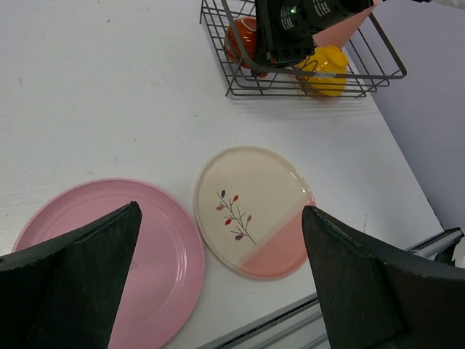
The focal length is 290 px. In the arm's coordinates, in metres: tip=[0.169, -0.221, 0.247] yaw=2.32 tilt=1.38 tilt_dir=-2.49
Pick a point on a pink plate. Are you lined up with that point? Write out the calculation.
Pink plate: pixel (165, 276)
Where the gripper would land if lowered vertically: (140, 271)
Error right in the image ≈ 0.031 m
Error up in the image ≈ -0.004 m
Image right, in the arm's axes = (cos(yaw), sin(yaw)) = (cos(2.32), sin(2.32)) = (-0.681, 0.732)
Image up, in the arm's axes = (-sin(yaw), cos(yaw)) = (-0.732, -0.681)
Move = error right × image right + error up × image up = 0.031 × (-0.681, 0.732) + (-0.004) × (-0.732, -0.681) = (-0.018, 0.025) m
New position = tip + move = (0.169, -0.221) + (-0.018, 0.025) = (0.151, -0.196) m
Distance to move = √((-0.018)² + 0.025²) = 0.031 m
Lined up (within 0.02 m)? 0.031 ≥ 0.02, so no
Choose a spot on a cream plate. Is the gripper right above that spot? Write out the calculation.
Cream plate: pixel (252, 195)
Where the gripper would land if lowered vertically: (140, 271)
Error right in the image ≈ 0.150 m
Error up in the image ≈ 0.123 m
Image right, in the arm's axes = (cos(yaw), sin(yaw)) = (cos(2.32), sin(2.32)) = (-0.681, 0.732)
Image up, in the arm's axes = (-sin(yaw), cos(yaw)) = (-0.732, -0.681)
Move = error right × image right + error up × image up = 0.150 × (-0.681, 0.732) + 0.123 × (-0.732, -0.681) = (-0.192, 0.026) m
New position = tip + move = (0.169, -0.221) + (-0.192, 0.026) = (-0.023, -0.195) m
Distance to move = √((-0.192)² + 0.026²) = 0.194 m
Lined up (within 0.02 m)? 0.194 ≥ 0.02, so no
